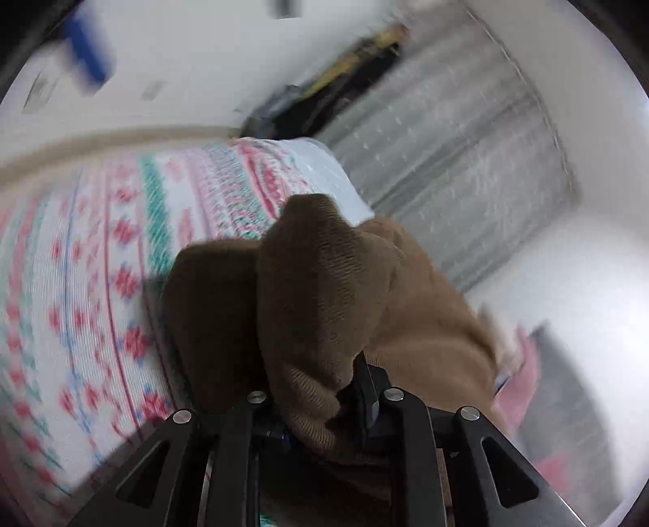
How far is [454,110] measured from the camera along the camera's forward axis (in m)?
1.475

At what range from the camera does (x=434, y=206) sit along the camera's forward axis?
193.3 cm

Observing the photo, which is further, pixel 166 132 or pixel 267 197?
pixel 166 132

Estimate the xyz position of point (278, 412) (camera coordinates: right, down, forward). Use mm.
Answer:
(-16, 41, 74)

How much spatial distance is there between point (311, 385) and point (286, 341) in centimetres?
1.6

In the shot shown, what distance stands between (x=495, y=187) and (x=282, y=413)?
2494 mm

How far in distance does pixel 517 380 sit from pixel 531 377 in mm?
155

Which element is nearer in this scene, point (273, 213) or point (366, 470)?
point (366, 470)

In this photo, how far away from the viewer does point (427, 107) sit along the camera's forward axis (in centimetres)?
150.0

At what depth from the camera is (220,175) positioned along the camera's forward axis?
185mm

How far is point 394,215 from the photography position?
78.36 inches

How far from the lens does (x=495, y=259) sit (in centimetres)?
213.3

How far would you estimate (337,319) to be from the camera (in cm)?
7.4

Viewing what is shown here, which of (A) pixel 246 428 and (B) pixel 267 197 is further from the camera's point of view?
(B) pixel 267 197

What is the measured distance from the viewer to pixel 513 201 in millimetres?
1818

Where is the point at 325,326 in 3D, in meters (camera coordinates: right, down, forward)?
(0.000, 0.012, 0.073)

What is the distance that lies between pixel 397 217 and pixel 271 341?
6.901 ft

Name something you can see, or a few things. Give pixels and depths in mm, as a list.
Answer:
- brown garment (325, 284): 72 mm
